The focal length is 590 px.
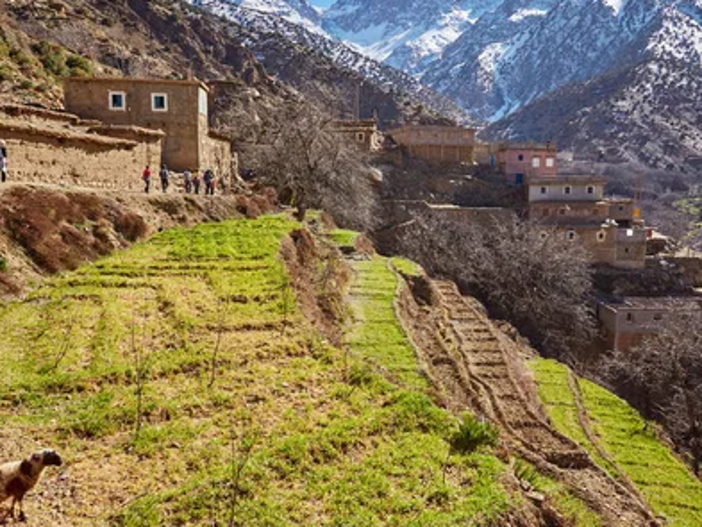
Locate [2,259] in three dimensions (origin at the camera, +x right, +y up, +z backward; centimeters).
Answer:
(-637, 10, -1140)

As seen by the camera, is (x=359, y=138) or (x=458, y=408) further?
(x=359, y=138)

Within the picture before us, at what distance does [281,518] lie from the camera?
554 centimetres

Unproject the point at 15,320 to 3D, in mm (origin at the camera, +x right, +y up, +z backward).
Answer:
(-5288, -878, -9866)

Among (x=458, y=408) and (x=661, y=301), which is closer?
(x=458, y=408)

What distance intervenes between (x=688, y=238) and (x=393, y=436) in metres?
67.9

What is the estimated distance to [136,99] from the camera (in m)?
24.0

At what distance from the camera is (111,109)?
23923 mm

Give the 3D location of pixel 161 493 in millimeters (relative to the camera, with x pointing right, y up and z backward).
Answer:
(-1755, -2149, -5816)

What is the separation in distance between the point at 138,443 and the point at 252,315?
425 centimetres

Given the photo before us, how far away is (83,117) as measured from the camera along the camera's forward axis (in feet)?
78.1

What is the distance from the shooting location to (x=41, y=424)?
714 cm

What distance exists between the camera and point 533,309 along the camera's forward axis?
27956 mm

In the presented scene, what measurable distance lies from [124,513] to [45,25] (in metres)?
50.6

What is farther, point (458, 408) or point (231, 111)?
point (231, 111)

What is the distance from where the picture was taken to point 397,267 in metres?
21.7

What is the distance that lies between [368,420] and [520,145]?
152ft

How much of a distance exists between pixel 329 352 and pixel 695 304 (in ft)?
92.3

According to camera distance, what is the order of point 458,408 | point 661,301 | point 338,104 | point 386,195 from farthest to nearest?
point 338,104 → point 386,195 → point 661,301 → point 458,408

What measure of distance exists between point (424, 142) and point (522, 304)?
25405 millimetres

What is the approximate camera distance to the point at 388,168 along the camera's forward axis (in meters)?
45.2

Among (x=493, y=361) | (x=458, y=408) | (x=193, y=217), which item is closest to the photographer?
(x=458, y=408)

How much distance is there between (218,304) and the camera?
11318 mm
